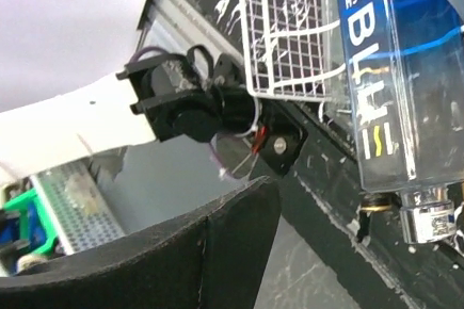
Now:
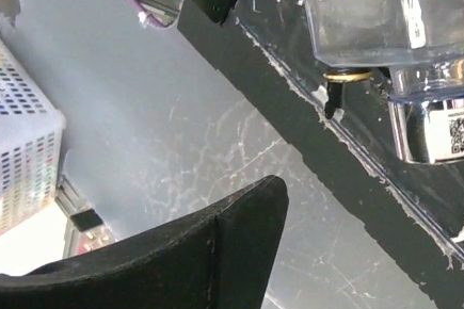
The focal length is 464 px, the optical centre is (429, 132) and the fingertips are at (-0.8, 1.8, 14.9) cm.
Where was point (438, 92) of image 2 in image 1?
[426, 204]
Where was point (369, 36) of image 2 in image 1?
[390, 177]
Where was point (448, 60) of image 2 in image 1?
[430, 186]
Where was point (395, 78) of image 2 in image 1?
[403, 198]
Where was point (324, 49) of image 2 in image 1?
[366, 183]
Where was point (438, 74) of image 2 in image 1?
[427, 196]
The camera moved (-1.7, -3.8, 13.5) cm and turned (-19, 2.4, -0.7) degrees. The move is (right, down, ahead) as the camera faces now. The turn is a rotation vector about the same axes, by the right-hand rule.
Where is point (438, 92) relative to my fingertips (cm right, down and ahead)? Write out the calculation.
Match in image 1: (426, 204)
Lens distortion: small
With the camera's turn undone = (426, 204) rotated by (19, -2.4, 0.7) degrees = (406, 48)
Parallax in y = 48 − 92 = -44 px
Pixels from centre = 48 − 132 = -84 px
Depth = (focal length × move down − pixels from centre × move ahead) / parallax = (464 × (-3.8) − (-84) × 13.5) / (-44) = (-1763.2 − (-1134)) / (-44) = -629.2 / (-44) = 14.3 cm
Right of the camera = (x − centre x) × depth / focal length = (438 − 429) × 14.3 / 464 = 0.3 cm
Down from the camera = (y − centre y) × depth / focal length = (92 − 132) × 14.3 / 464 = -1.2 cm
Offset = (right, down, depth) − fingertips = (0.3, -1.2, 14.3) − (-0.8, 1.8, 14.9) = (1.1, -3.0, -0.6) cm
Between the fingers? no
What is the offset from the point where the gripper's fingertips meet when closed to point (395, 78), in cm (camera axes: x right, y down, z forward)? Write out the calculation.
Match in image 1: (403, 198)
Lens distortion: small
With the camera's turn undone = (403, 198) rotated by (19, -2.4, 0.7) degrees = (383, 42)
Parallax in y = 42 − 78 = -36 px
Pixels from centre = 42 − 132 = -90 px
Depth = (focal length × move down − pixels from centre × move ahead) / parallax = (464 × (-3.8) − (-90) × 13.5) / (-36) = (-1763.2 − (-1215)) / (-36) = -548.2 / (-36) = 15.2 cm
Right of the camera = (x − centre x) × depth / focal length = (395 − 429) × 15.2 / 464 = -1.1 cm
Down from the camera = (y − centre y) × depth / focal length = (78 − 132) × 15.2 / 464 = -1.8 cm
Offset = (right, down, depth) − fingertips = (-1.1, -1.8, 15.2) − (-0.8, 1.8, 14.9) = (-0.3, -3.6, 0.3) cm
Between the fingers? no
